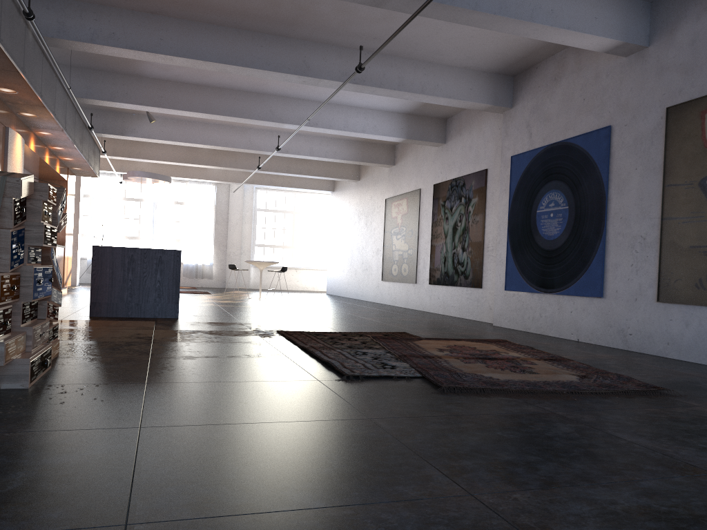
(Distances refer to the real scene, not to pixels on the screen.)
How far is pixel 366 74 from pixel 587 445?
7187 mm

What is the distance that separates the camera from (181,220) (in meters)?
21.7

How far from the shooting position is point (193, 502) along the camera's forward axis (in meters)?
1.92

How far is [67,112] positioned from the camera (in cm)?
951

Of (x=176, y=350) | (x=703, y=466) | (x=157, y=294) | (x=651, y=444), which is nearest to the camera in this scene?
(x=703, y=466)

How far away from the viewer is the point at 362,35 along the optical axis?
27.1 ft

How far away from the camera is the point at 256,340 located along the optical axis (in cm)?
635

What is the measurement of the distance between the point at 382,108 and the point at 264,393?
9149mm

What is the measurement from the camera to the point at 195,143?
13.6 metres

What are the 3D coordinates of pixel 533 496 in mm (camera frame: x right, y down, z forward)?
(533, 755, 2116)

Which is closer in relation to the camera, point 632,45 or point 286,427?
point 286,427

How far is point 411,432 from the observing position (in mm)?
2911

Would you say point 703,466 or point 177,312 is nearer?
point 703,466

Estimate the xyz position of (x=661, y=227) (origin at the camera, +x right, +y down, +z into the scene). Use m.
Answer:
(3.05, -0.55, 6.63)

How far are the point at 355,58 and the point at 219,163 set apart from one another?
28.8 ft

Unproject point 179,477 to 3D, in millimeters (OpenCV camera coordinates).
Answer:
(-701, 699, 2141)

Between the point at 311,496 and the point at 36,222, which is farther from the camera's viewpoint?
the point at 36,222

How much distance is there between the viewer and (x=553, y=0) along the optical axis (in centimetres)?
651

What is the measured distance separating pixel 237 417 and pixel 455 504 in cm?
140

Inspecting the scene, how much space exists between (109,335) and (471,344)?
377cm

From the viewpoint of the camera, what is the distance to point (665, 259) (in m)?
6.57

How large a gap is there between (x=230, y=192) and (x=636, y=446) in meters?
20.7

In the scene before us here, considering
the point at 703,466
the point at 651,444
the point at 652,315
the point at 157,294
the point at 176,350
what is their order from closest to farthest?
the point at 703,466, the point at 651,444, the point at 176,350, the point at 652,315, the point at 157,294
